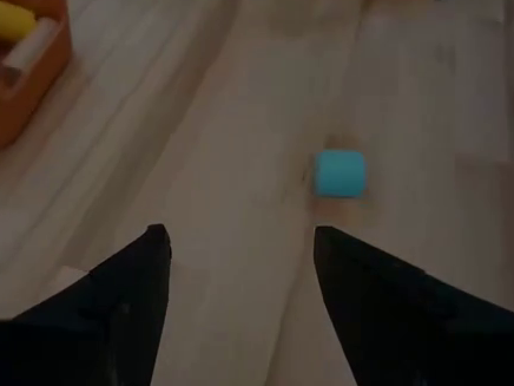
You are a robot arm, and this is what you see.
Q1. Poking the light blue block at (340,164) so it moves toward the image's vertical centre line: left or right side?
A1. right

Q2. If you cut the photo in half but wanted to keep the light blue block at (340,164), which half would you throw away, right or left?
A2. left

